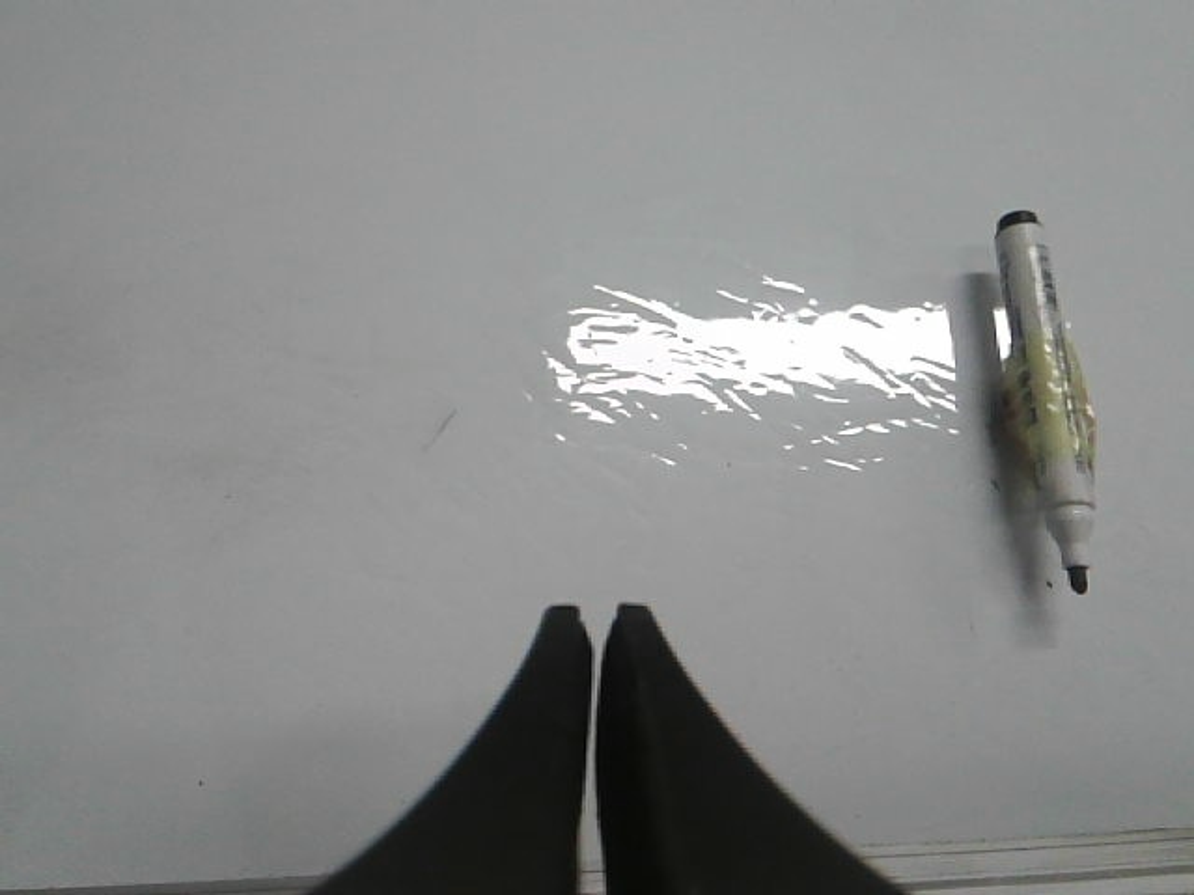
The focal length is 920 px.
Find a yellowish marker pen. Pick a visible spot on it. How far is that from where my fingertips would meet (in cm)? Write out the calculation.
Where the fingertips would meet: pixel (595, 672), depth ~ 11.6 cm
Yellowish marker pen: pixel (1051, 411), depth ~ 28.5 cm
Ahead = object depth - fingertip depth = 28.5 - 11.6 = 16.9 cm
Right of the fingertips ~ 13.9 cm
Down from the fingertips ~ -3.3 cm
Straight-line distance = sqrt(ahead**2 + right**2 + down**2) = sqrt(16.9**2 + 13.9**2 + (-3.3)**2) = 22.1 cm
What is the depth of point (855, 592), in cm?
28.1
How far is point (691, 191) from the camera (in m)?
0.343
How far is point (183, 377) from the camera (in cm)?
29.6
